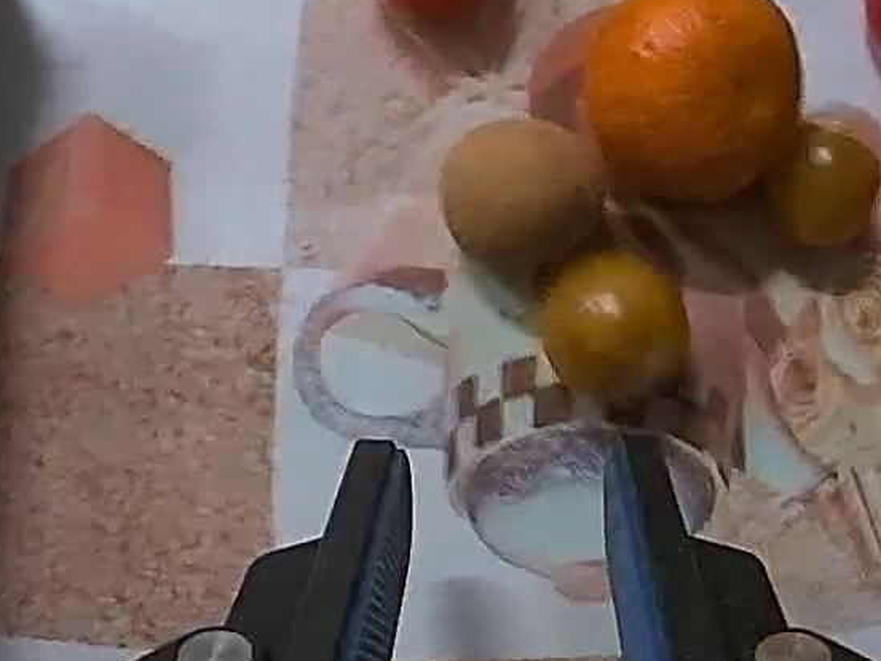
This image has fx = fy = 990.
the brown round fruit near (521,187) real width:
0.025 m.
